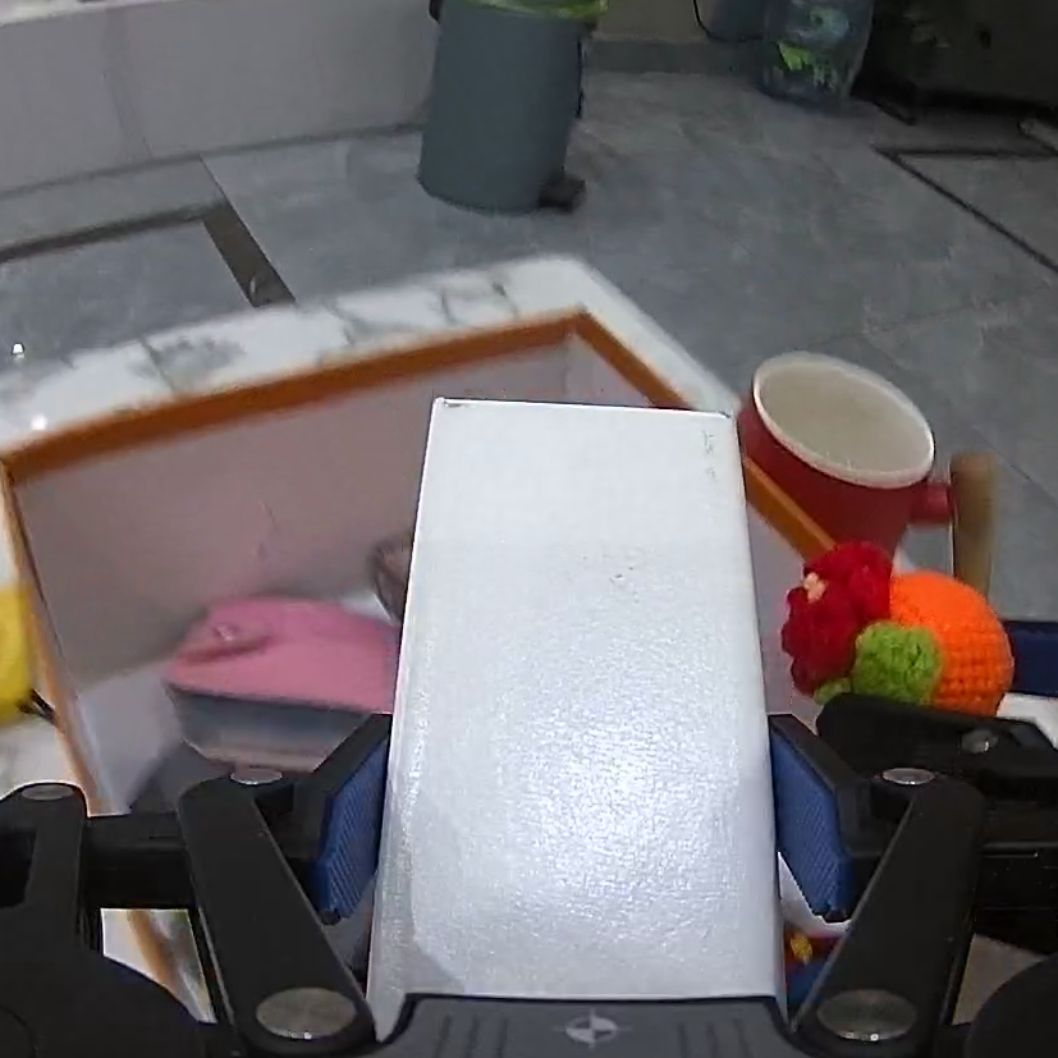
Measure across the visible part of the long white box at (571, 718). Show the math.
Real span ≈ 4.9 cm
Edge pixels: (393, 718), (766, 718)
Span in the image = 766 − 393 = 373 px
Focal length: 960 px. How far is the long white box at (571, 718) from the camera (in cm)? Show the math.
Distance from the camera = focal length × real span ÷ span in the image = 960 × 4.9 ÷ 373 = 12.6 cm
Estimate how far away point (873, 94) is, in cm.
224.4
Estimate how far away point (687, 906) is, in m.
0.110
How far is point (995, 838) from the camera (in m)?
0.087
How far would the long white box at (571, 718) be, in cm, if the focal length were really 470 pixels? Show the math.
Distance from the camera = focal length × real span ÷ span in the image = 470 × 4.9 ÷ 373 = 6.2 cm
